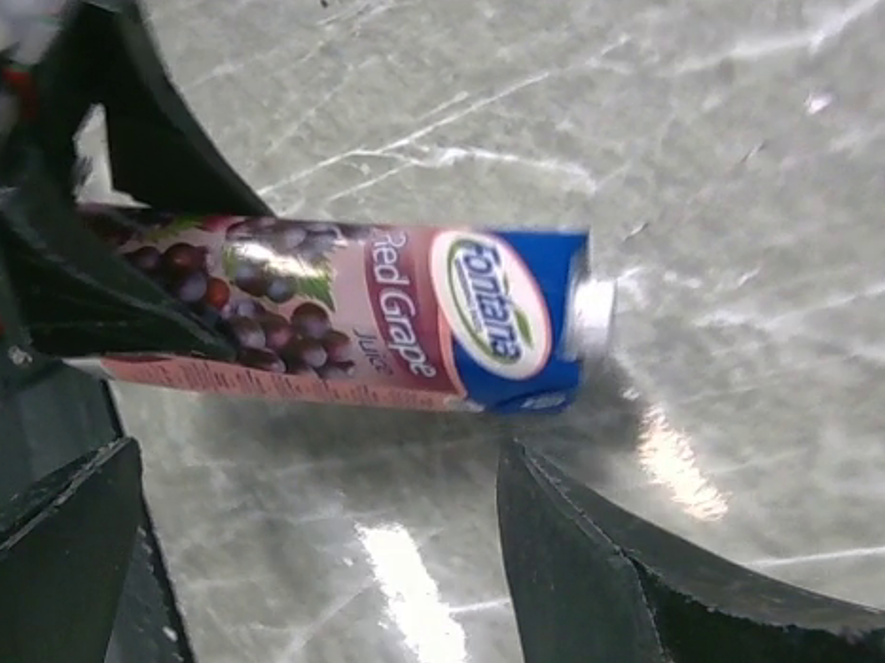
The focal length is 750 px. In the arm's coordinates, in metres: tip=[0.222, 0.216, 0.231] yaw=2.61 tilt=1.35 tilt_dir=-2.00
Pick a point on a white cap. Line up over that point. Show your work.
White cap: pixel (590, 309)
Going straight down, the gripper lands at: (535, 606)
Offset right in the image ≈ 0.047 m
Offset up in the image ≈ 0.097 m
Image right, in the arm's axes = (cos(yaw), sin(yaw)) = (cos(2.61), sin(2.61)) = (-0.862, 0.507)
Image up, in the arm's axes = (-sin(yaw), cos(yaw)) = (-0.507, -0.862)
Move = offset right * image right + offset up * image up = 0.047 * (-0.862, 0.507) + 0.097 * (-0.507, -0.862) = (-0.090, -0.060) m
Goal = tip + move = (0.222, 0.216) + (-0.090, -0.060) = (0.132, 0.156) m
Length of the move = sqrt((-0.090)^2 + (-0.060)^2) = 0.108 m
Lined up already (within 0.02 m)? 0.108 >= 0.02, so no
